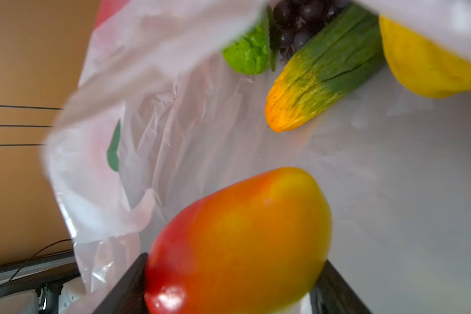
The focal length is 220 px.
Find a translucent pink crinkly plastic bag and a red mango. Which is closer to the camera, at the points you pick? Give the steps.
Translucent pink crinkly plastic bag: at (458, 257), depth ≈ 12.8 cm
Red mango: at (238, 255), depth ≈ 7.0 cm
Compare the depths: 7.0 < 12.8
Answer: red mango
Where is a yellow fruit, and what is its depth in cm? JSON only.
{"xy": [431, 71], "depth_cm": 8.3}
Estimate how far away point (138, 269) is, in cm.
8.1
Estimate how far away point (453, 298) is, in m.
0.13
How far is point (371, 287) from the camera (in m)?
0.17
